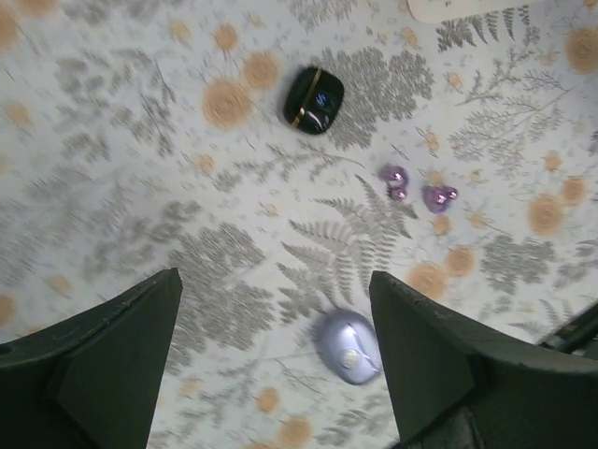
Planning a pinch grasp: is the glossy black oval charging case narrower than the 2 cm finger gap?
No
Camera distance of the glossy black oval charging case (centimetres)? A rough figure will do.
32
